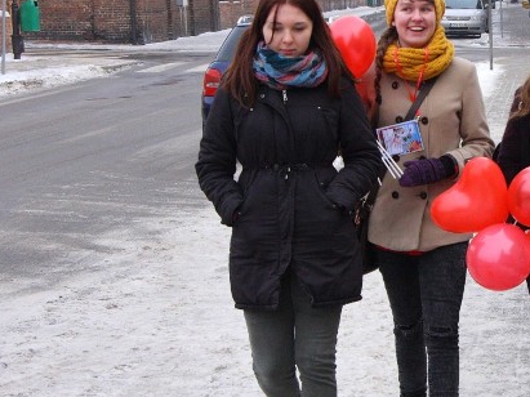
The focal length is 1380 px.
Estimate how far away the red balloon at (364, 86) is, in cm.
502.3
